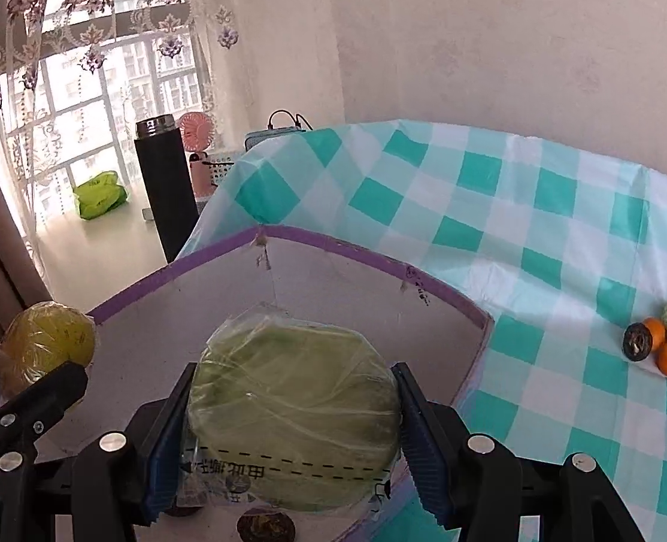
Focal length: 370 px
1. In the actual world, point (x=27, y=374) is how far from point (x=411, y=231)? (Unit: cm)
41.7
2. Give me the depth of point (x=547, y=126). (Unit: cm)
71.3
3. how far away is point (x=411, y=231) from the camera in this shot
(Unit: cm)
45.1
